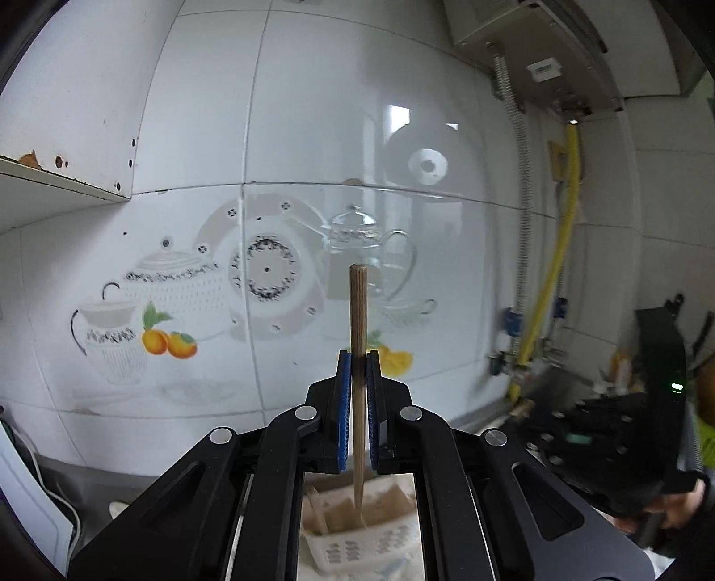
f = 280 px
Prompt: Work out how far the surface at [534, 330] is from the camera's viewpoint.
Response: 0.426 m

Prompt: Give me the depth of the surface at [175, 253].
Response: 0.224 m

Prompt: Compare the depth of the surface at [451, 248] and the surface at [546, 242]. Which is farther?
Response: The surface at [546, 242]

Prompt: What distance separates the surface at [272, 65] from the surface at [242, 440]?
Response: 0.337 m

Prompt: What's the camera's distance to the surface at [272, 65]?
Response: 0.219 m

Prompt: Need to know the nearer one: the surface at [242, 440] or the surface at [551, 399].
Response: The surface at [242, 440]

Prompt: Give me the direct distance from the surface at [175, 253] to the surface at [534, 330].
Response: 0.549 m

